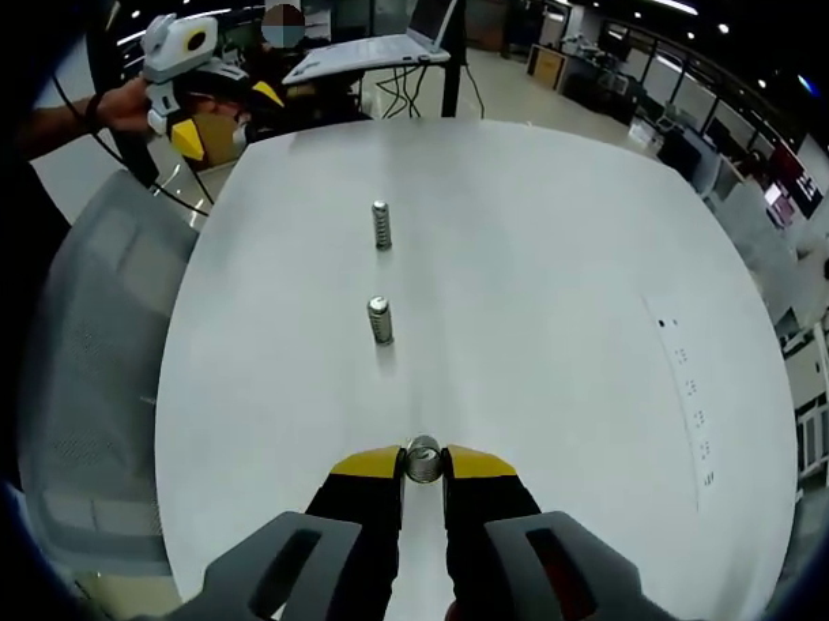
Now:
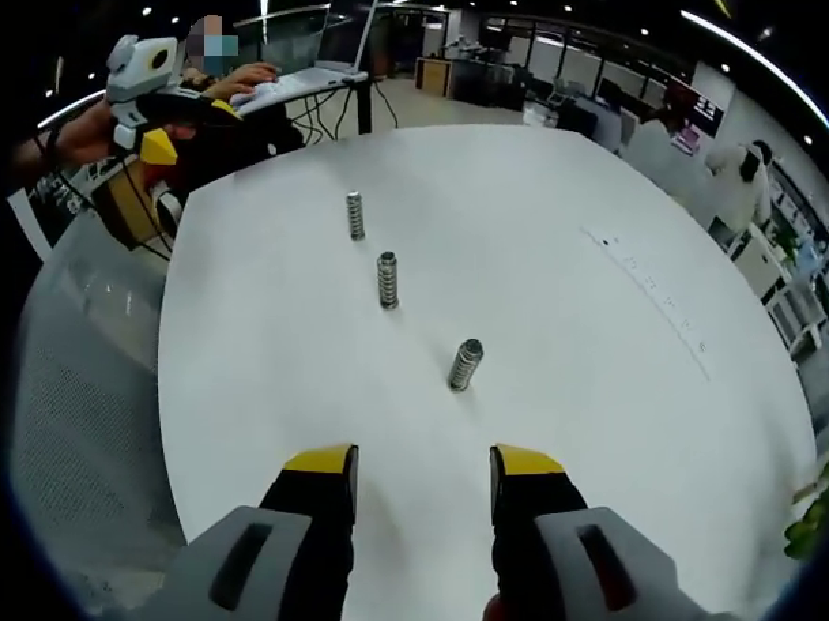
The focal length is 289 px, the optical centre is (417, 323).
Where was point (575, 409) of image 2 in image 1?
hidden
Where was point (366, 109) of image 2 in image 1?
[453, 90]
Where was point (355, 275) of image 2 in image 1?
[365, 293]
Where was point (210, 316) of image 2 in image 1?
[223, 294]
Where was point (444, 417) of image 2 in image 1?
hidden
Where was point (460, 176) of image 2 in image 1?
[527, 194]
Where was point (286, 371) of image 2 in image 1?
[269, 375]
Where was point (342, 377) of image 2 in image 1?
[314, 401]
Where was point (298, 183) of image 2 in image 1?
[352, 162]
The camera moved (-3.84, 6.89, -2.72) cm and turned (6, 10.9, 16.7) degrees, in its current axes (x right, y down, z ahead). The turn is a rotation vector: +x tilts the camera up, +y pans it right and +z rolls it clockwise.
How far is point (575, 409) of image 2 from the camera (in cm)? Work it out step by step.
Same point in image 1: hidden, so can't triangulate
Estimated depth ≈ 21.0 cm
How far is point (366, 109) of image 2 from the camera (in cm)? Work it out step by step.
Same point in image 1: (453, 90)
Lens distortion: too large to triangulate
Estimated depth ≈ 57.5 cm
